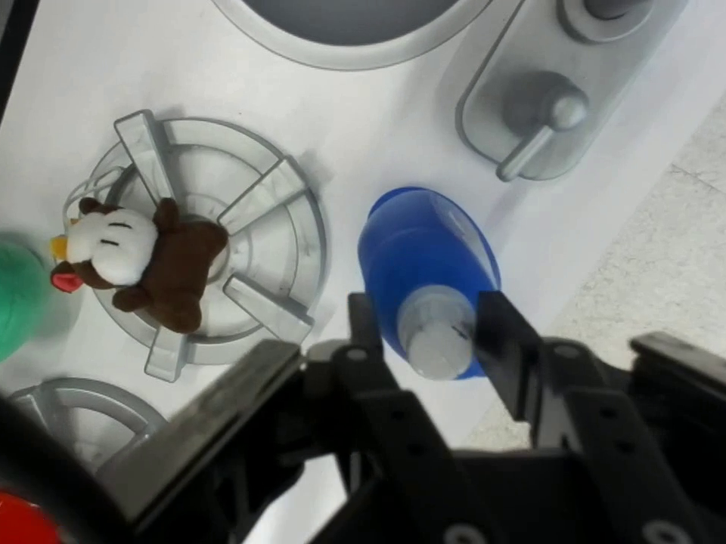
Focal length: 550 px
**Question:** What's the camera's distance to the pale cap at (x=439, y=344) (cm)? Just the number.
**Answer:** 13.6

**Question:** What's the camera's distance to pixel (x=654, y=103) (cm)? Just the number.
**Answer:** 25.7

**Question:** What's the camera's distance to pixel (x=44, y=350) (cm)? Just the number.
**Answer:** 32.1

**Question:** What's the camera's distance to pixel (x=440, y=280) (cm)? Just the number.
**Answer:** 17.4

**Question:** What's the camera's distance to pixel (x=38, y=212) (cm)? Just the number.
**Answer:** 29.9

